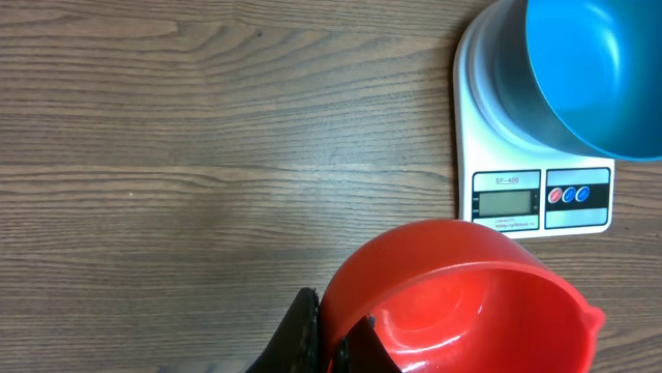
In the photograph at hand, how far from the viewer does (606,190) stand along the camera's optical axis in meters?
0.315

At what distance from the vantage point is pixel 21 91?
26.2 centimetres

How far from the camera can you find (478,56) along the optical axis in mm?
281

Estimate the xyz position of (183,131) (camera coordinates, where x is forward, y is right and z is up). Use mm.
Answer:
(279, -124, 47)

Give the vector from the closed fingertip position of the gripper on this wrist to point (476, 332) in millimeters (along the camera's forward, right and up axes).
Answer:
(9, 46, -11)

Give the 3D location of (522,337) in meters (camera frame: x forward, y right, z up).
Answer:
(0.097, 0.056, -0.044)

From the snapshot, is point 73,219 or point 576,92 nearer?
point 73,219

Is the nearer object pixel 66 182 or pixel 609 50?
pixel 66 182

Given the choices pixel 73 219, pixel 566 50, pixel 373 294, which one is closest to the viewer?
pixel 373 294

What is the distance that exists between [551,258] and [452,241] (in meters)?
0.312

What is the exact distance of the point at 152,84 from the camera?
0.908 feet

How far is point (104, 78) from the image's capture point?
27.1 cm

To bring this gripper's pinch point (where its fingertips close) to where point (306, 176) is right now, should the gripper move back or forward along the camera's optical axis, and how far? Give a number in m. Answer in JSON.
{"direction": "forward", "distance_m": 0.197}

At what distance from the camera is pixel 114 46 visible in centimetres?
27.4

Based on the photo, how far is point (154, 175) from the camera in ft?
0.898

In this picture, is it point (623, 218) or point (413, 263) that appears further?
point (623, 218)

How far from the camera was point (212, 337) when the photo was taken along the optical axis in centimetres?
27.6

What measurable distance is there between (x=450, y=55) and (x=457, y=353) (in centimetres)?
28.6

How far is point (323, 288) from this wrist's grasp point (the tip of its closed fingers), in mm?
204

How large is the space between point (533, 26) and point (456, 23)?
6.7cm

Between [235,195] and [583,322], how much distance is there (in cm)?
24.7

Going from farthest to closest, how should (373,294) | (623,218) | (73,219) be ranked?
(623,218) > (73,219) > (373,294)

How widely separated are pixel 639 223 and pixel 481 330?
0.360 meters

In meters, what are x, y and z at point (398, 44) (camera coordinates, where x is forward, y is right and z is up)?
(0.310, 0.062, 0.132)

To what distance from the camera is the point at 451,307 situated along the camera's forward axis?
4.01 inches

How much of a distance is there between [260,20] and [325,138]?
0.385 feet

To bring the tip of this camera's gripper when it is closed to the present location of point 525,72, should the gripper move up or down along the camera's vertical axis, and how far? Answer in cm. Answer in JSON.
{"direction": "up", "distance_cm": 11.0}
